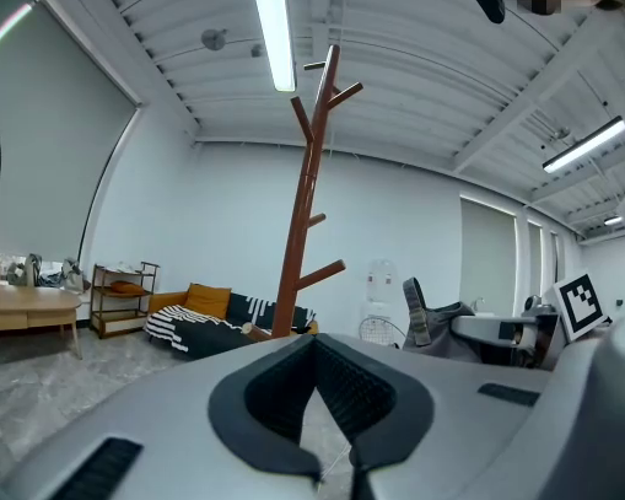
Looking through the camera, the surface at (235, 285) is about 2.080 meters away.
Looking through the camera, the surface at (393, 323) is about 1.847 meters away.
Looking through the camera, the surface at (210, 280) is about 2.084 meters away.
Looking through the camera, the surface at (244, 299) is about 2.021 meters away.
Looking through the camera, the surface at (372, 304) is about 1.871 meters away.
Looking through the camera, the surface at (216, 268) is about 2.106 meters away.
